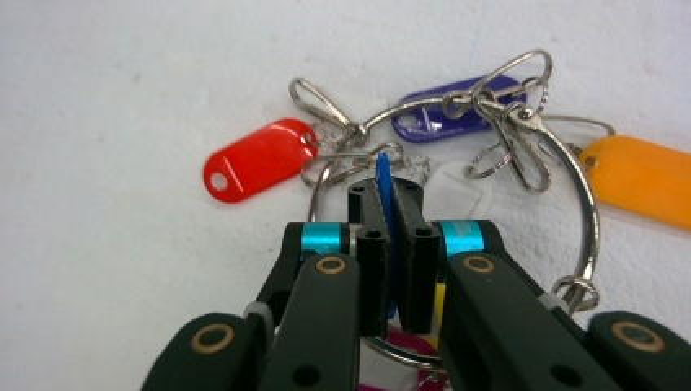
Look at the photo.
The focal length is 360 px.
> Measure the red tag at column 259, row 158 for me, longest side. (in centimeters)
The maximum extent of the red tag at column 259, row 158 is roughly 4.7 centimeters.
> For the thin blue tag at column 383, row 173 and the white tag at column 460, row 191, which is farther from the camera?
Out of the thin blue tag at column 383, row 173 and the white tag at column 460, row 191, the one further from the camera is the white tag.
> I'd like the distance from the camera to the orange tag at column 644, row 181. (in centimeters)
The range from the camera to the orange tag at column 644, row 181 is 10.7 centimeters.
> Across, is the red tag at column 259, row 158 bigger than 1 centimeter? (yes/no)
Yes.
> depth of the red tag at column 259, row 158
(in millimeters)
The range from the camera to the red tag at column 259, row 158 is 136 millimeters.
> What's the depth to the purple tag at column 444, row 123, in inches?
In this image, the depth of the purple tag at column 444, row 123 is roughly 5.0 inches.
